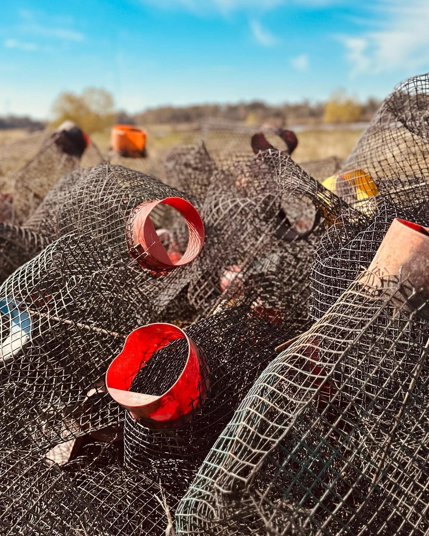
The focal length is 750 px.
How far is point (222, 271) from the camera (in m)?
1.711
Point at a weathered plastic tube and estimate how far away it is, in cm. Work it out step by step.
Pixel: (152, 241)
Edge pixels: (127, 242), (203, 227)
Size in the image = sqrt((203 - 127)^2 + (242 - 227)^2) = 77 px
Physical size ≈ 14.7 cm
Distance = focal length * physical size / size in the image = 750 * 14.7 / 77 = 143.2 cm
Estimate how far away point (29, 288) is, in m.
1.346
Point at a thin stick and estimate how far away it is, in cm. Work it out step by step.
Pixel: (77, 324)
Edge pixels: (26, 311), (125, 337)
Size in the image = sqrt((125 - 26)^2 + (337 - 311)^2) = 102 px
Physical size ≈ 18.5 cm
Distance = focal length * physical size / size in the image = 750 * 18.5 / 102 = 136.0 cm
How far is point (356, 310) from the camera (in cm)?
118.3
